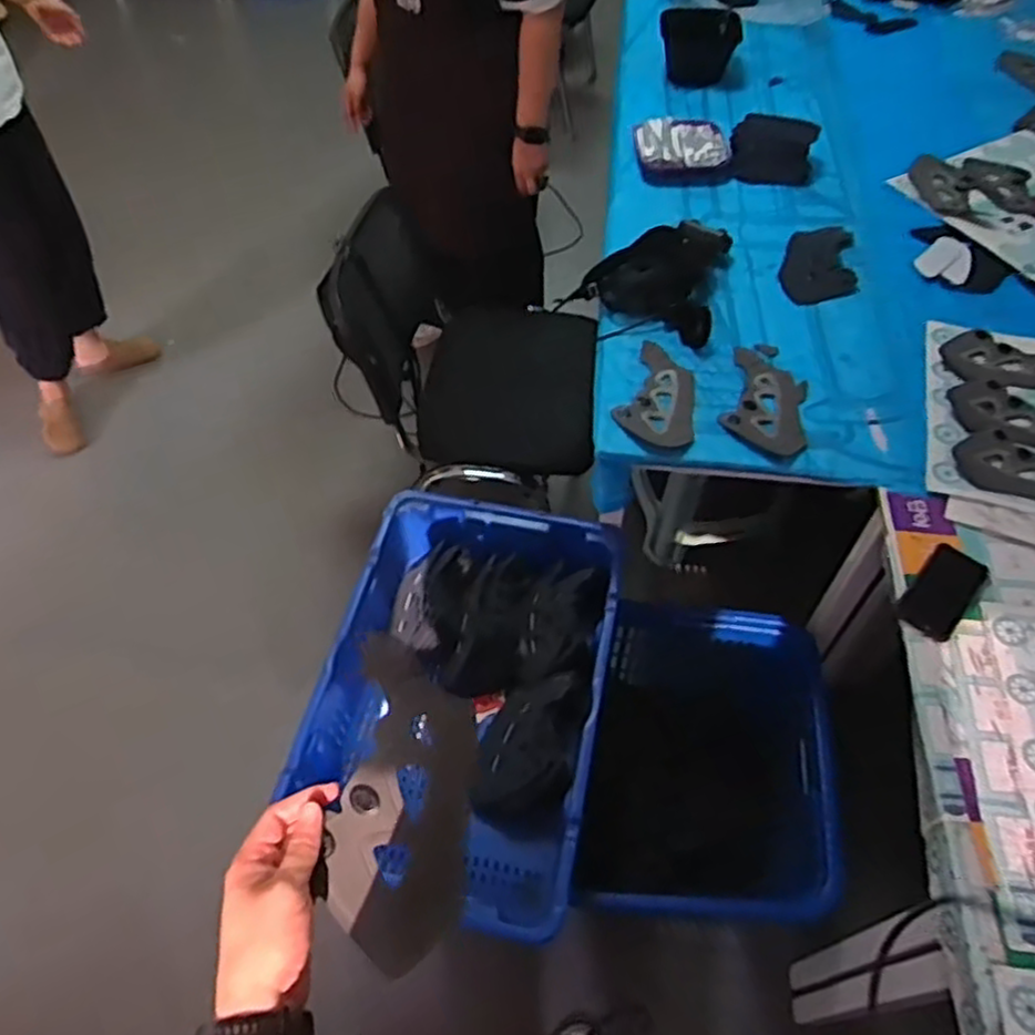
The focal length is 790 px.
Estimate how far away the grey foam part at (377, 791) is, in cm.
59.5
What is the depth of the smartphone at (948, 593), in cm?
107.9
